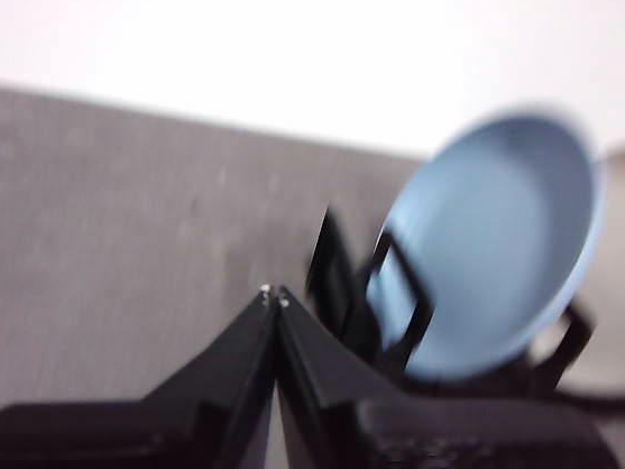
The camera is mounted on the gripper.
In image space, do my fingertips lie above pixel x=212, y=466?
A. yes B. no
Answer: A. yes
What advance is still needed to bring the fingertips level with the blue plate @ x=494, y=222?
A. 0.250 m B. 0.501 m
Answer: A. 0.250 m
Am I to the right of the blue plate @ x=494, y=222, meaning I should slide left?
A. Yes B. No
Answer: B. No
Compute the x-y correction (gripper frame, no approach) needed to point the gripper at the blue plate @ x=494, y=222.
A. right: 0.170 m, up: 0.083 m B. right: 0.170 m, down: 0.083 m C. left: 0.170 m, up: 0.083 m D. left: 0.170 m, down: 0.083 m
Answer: B. right: 0.170 m, down: 0.083 m
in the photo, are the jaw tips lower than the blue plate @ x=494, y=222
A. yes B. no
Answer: A. yes
